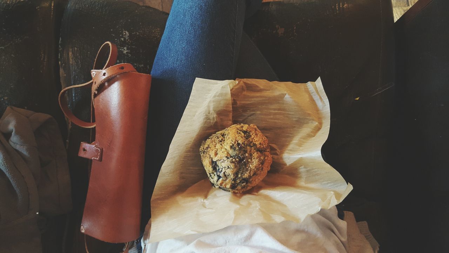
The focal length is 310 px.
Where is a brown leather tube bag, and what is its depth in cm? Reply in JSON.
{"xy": [114, 147], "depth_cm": 39.8}
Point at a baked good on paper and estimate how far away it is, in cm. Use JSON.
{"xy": [236, 158], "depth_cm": 36.0}
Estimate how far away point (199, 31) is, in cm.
42.2
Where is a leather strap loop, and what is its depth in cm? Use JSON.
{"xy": [110, 62], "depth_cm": 41.5}
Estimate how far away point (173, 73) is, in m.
0.42
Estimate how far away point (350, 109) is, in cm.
52.9
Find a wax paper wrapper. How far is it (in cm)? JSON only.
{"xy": [285, 175], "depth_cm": 40.3}
